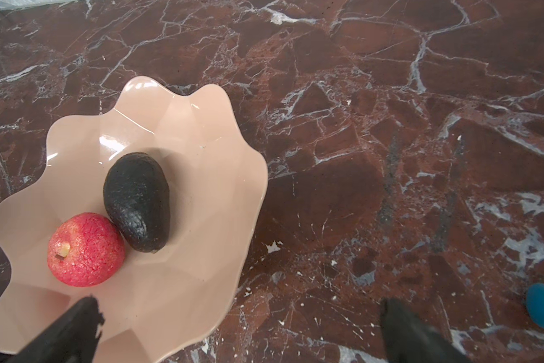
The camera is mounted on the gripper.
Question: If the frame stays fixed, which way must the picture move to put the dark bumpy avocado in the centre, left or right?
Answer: right

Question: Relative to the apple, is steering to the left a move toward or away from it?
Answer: toward

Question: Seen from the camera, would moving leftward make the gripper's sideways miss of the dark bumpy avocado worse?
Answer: no

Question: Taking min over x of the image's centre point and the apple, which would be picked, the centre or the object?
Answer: the object

